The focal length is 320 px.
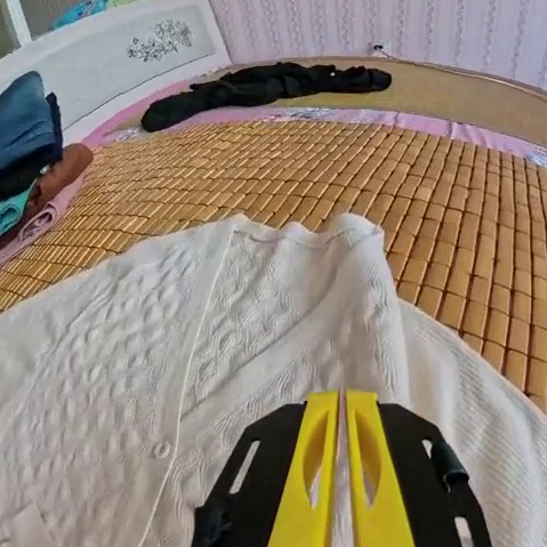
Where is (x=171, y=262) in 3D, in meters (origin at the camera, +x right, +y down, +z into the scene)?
(-0.118, -0.018, 0.382)

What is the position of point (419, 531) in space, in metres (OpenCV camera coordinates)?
(0.030, 0.053, 0.047)

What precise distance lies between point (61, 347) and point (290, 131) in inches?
21.21

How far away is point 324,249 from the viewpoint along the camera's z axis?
339 millimetres

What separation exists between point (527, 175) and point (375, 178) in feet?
0.871

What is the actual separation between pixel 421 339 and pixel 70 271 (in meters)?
0.489

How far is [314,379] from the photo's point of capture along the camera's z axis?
231 millimetres

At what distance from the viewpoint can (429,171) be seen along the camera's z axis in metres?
0.448

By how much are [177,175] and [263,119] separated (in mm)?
273

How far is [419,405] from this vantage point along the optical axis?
193mm

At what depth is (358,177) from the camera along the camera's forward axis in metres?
0.452

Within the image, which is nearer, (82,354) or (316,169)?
(82,354)

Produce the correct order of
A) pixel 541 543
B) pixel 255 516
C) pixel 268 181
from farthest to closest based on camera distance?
pixel 268 181, pixel 541 543, pixel 255 516

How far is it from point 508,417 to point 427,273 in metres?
0.163

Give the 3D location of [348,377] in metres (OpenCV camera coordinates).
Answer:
(0.054, 0.073, 0.218)

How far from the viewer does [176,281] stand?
0.356 m

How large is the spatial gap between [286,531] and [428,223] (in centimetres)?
36.8

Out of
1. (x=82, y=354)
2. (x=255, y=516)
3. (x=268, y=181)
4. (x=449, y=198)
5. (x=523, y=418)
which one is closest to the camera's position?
(x=255, y=516)

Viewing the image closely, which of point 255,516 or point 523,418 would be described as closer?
point 255,516

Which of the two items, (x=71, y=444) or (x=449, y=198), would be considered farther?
(x=449, y=198)

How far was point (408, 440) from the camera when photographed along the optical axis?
0.075m

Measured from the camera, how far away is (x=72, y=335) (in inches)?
13.23

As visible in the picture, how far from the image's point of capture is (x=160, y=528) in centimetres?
17.1
